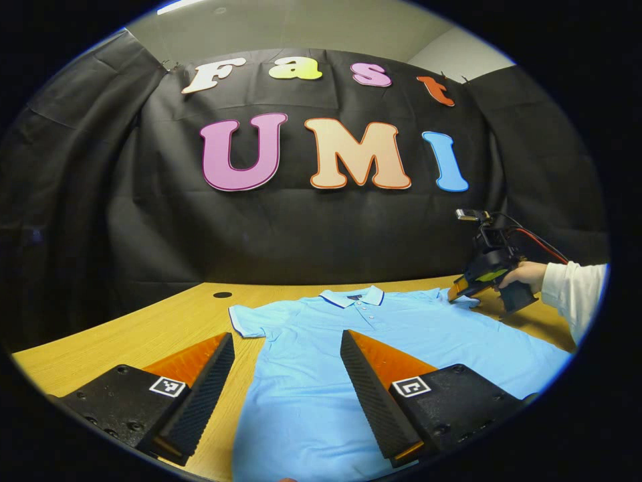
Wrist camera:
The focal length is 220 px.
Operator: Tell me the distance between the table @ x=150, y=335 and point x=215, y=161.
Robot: 58.7 cm
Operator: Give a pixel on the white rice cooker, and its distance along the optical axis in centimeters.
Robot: White rice cooker not found
